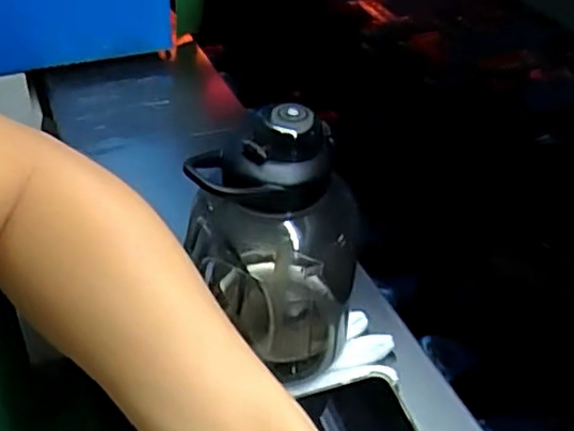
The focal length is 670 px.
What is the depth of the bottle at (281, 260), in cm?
47.9
